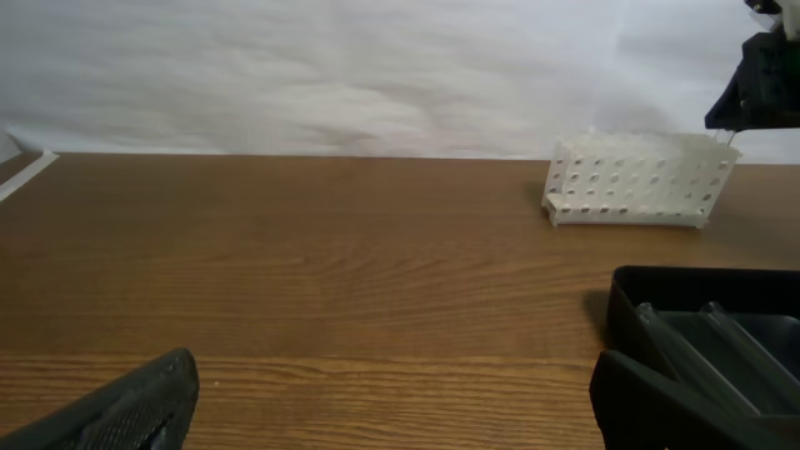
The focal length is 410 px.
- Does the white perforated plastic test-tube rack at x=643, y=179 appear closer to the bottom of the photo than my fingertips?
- No.
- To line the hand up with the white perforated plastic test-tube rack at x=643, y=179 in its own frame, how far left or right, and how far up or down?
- 25.2 cm right and 7.7 cm down.
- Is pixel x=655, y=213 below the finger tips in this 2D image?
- No.
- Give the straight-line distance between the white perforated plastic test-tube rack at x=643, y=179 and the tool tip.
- About 44.8 cm.
